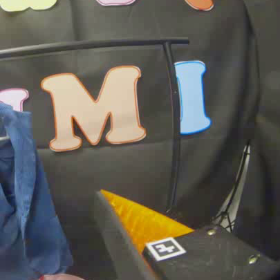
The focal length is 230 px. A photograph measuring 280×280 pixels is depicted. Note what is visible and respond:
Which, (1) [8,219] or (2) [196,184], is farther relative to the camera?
(2) [196,184]

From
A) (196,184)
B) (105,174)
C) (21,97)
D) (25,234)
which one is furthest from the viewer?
(196,184)

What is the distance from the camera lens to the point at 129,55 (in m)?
0.754

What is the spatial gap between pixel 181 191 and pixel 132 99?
47.8cm

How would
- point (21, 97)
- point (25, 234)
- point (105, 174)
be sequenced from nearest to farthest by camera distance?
point (25, 234)
point (21, 97)
point (105, 174)

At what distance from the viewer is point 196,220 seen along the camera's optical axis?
999 mm

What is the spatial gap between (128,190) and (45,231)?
41.6cm

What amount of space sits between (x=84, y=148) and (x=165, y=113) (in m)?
0.336

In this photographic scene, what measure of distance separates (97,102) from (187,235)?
70.6cm

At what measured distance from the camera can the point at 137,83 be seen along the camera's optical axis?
30.68 inches

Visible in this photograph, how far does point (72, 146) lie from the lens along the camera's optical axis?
0.766m

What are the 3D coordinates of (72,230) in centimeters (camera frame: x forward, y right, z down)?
(81.0, -22.8, 42.6)

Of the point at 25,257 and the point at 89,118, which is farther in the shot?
the point at 89,118

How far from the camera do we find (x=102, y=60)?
0.730 metres

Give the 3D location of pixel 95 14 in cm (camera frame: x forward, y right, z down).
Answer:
(71.3, -12.8, -53.9)

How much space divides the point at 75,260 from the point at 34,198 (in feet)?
2.105

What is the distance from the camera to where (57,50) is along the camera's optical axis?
0.343 metres

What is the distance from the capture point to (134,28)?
0.765 meters

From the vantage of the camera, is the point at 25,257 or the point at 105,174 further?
the point at 105,174

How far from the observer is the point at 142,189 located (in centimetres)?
86.2

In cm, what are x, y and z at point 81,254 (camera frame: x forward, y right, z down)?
(84.3, -18.3, 57.8)

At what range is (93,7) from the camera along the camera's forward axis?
70.8cm

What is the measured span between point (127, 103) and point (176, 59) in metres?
0.291
